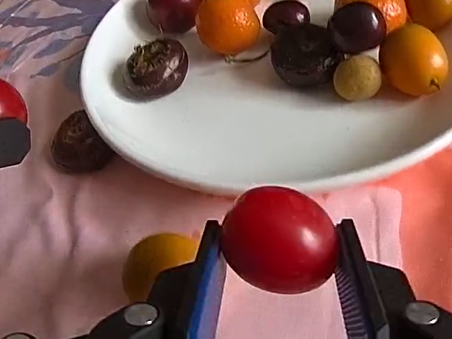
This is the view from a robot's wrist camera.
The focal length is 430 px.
1. If every pixel's y is replaced by the image height minus y, which side of the red tomato at pixel (279, 237) does the dark wrinkled passion fruit at pixel (155, 70) land on, right or left?
left
2. Would taping a card over the left half of the image leave the dark wrinkled passion fruit at pixel (155, 70) mostly uncovered?
no
